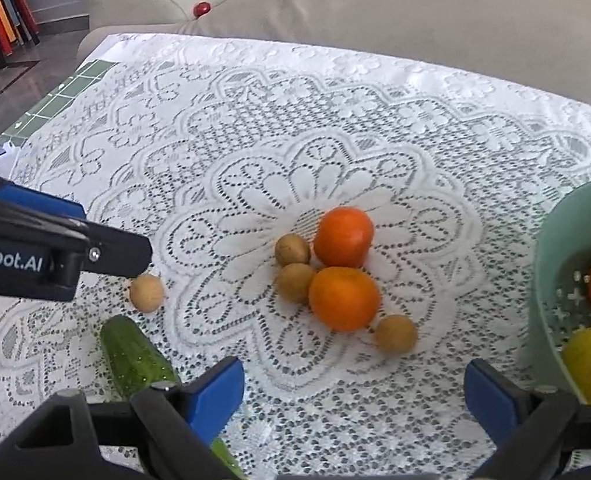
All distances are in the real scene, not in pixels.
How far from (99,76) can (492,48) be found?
0.57 m

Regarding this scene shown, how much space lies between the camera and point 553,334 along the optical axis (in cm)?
24.6

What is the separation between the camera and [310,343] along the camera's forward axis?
0.906 feet

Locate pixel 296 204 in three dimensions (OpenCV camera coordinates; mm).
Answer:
(1, -29, 354)

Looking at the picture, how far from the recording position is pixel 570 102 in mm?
409

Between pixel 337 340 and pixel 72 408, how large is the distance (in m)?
0.21

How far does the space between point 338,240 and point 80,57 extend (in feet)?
2.69

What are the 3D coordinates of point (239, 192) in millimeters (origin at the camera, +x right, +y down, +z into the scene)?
(-48, -41, 374)

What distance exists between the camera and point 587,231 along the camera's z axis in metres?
0.24

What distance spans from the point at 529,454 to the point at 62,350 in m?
0.33

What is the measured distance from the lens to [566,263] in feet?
0.83

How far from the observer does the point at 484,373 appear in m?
0.12

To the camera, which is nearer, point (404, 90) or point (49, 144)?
point (404, 90)

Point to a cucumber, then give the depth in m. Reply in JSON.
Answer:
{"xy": [136, 357], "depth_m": 0.247}

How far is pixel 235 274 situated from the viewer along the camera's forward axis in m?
0.32

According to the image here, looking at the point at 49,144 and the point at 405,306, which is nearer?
the point at 405,306

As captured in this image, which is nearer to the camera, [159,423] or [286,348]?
[159,423]

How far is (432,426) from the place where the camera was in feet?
0.75
